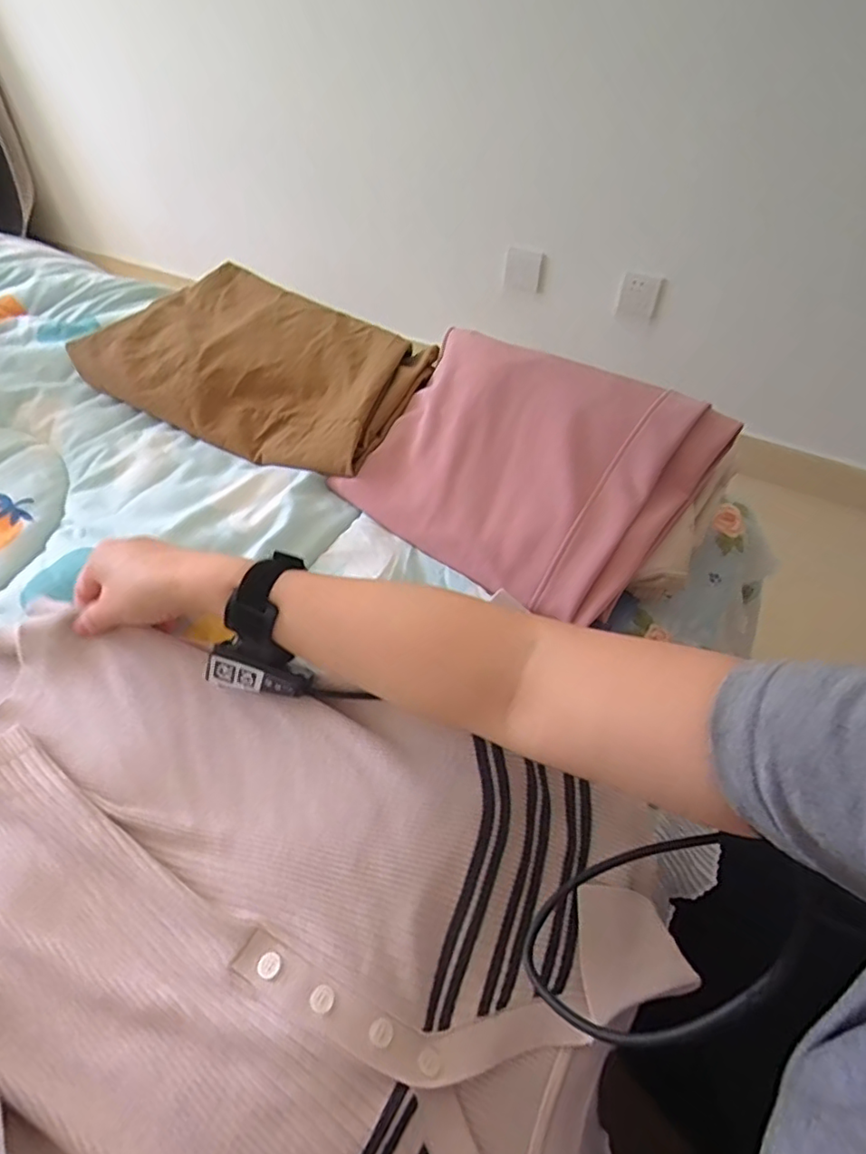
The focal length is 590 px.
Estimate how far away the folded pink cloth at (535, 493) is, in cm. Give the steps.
Opposite edges: (415, 395), (662, 541)
Physical size ≈ 27.1 cm
Size in the image = √((662 - 415)² + (541 - 395)²) = 287 px
Distance from the camera = focal length · physical size / size in the image = 590 · 27.1 / 287 = 55.7 cm
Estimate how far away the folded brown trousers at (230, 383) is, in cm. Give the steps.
Opposite edges: (73, 343), (364, 460)
Physical size ≈ 37.3 cm
Size in the image = √((364 - 73)² + (460 - 343)²) = 314 px
Distance from the camera = focal length · physical size / size in the image = 590 · 37.3 / 314 = 70.1 cm
